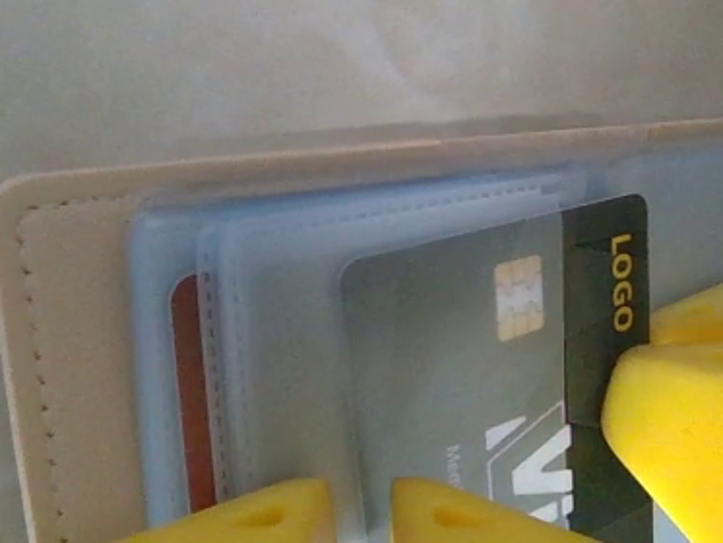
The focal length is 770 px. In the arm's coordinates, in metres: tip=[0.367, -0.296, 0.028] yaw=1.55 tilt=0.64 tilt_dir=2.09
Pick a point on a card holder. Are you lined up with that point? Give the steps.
Card holder: at (72, 346)
Going straight down, the gripper lands at: (340, 501)
Error right in the picture: about -0.030 m
Error up in the picture: about 0.022 m
Picture right, in the arm's axes = (cos(yaw), sin(yaw)) = (cos(1.55), sin(1.55)) = (0.021, 1.000)
Picture up, in the arm's axes = (-sin(yaw), cos(yaw)) = (-1.000, 0.021)
Move = error right * picture right + error up * picture up = -0.030 * (0.021, 1.000) + 0.022 * (-1.000, 0.021) = (-0.023, -0.030) m
New position = tip + move = (0.367, -0.296) + (-0.023, -0.030) = (0.344, -0.326) m
Distance to move = sqrt((-0.023)^2 + (-0.030)^2) = 0.038 m
Lined up (within 0.02 m)? 0.038 >= 0.02, so no
